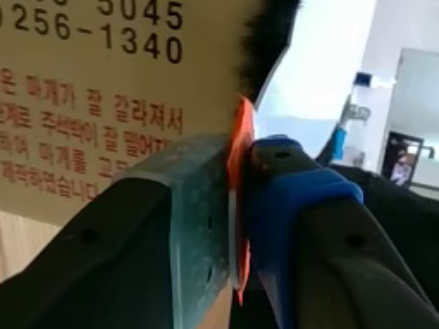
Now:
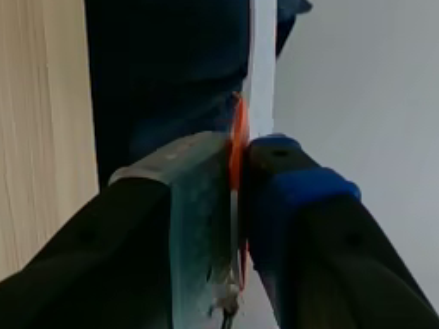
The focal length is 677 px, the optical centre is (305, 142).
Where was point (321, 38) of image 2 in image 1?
out of view
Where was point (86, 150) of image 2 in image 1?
out of view
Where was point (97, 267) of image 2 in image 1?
on the gripper
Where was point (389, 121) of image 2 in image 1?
out of view
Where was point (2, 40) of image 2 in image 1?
out of view
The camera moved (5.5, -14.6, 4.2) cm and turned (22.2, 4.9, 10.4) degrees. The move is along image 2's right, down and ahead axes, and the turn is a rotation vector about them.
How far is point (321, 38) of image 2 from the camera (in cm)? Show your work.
Match in image 1: out of view, so can't triangulate
Estimated depth ≈ 135.0 cm
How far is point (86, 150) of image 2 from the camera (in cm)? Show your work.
Match in image 1: out of view, so can't triangulate
Estimated depth ≈ 47.9 cm
